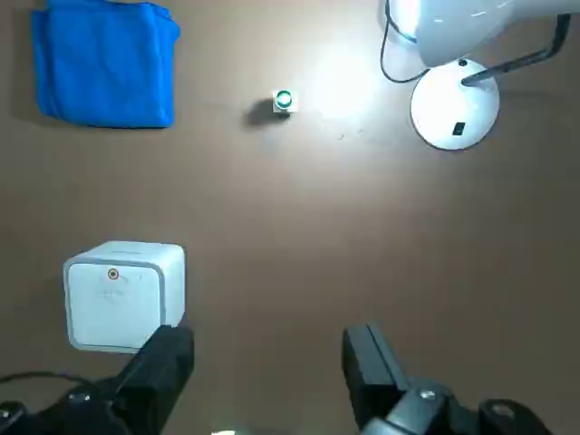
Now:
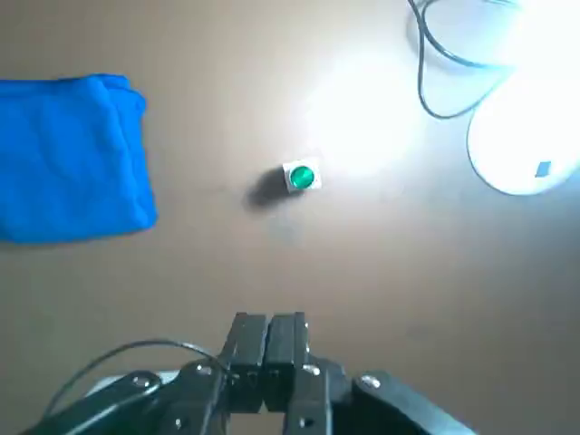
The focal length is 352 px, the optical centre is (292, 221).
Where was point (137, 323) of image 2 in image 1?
[144, 201]
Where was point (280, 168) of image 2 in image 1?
[270, 96]
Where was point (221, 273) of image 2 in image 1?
[214, 172]
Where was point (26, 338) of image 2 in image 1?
[58, 200]
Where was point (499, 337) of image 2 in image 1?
[414, 257]
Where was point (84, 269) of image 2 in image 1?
[111, 153]
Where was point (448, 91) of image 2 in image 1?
[401, 61]
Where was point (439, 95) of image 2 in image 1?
[393, 63]
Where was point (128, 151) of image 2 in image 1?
[161, 64]
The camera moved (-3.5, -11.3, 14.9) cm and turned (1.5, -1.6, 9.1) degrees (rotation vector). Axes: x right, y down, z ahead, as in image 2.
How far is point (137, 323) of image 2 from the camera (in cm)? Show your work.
In image 1: (144, 201)
Lens distortion: small
With the camera's turn undone = (144, 201) rotated by (-1.5, 1.6, -9.1) degrees = (155, 233)
Shift in y = 233 − 323 = -90 px
Pixels from centre = 233 − 221 = 12 px
Depth = (focal length × move down − pixels from centre × move ahead) / shift = (352 × (-11.3) − 12 × 14.9) / (-90) = (-3977.6 − 178.8) / (-90) = -4156.4 / (-90) = 46.2 cm
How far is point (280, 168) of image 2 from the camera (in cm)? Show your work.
In image 1: (270, 96)
Lens distortion: small
With the camera's turn undone = (270, 96) rotated by (-1.5, 1.6, -9.1) degrees = (261, 111)
Shift in y = 111 − 168 = -57 px
Pixels from centre = 111 − 221 = -110 px
Depth = (focal length × move down − pixels from centre × move ahead) / shift = (352 × (-11.3) − (-110) × 14.9) / (-57) = (-3977.6 − (-1639)) / (-57) = -2338.6 / (-57) = 41.0 cm
